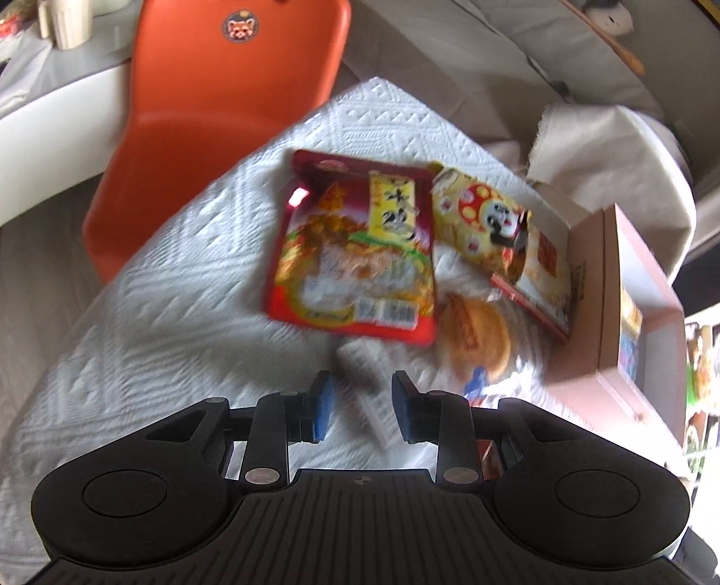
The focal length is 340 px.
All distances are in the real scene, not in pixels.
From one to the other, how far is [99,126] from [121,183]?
17.7 cm

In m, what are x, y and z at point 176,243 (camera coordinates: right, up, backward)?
(-0.106, 0.031, -0.171)

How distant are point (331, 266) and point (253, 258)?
0.149ft

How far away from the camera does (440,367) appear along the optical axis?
0.641 ft

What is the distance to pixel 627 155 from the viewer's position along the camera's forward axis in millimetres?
384

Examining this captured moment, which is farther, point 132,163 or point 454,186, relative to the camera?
point 132,163

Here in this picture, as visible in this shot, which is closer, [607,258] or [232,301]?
[232,301]

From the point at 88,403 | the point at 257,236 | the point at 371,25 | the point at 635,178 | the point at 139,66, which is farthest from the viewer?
the point at 371,25

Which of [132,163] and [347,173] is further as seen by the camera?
[132,163]

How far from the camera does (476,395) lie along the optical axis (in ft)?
0.619

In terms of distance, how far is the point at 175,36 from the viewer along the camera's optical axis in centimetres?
30.1

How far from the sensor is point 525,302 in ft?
0.734

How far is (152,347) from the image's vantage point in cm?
14.9

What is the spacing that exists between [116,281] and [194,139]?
0.377 metres

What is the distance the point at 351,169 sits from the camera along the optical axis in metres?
0.216

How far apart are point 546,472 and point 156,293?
0.185 m

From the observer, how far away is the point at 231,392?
6.24 inches

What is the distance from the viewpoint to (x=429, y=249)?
21.4cm

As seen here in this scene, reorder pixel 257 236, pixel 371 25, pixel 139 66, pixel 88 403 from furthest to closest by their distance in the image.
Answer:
pixel 371 25
pixel 139 66
pixel 257 236
pixel 88 403

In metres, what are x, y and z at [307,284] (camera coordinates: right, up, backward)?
(-0.030, 0.007, -0.184)

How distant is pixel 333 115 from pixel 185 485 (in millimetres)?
273

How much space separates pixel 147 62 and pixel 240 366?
1.508 feet

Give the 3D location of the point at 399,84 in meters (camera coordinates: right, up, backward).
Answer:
(0.084, 0.482, -0.651)
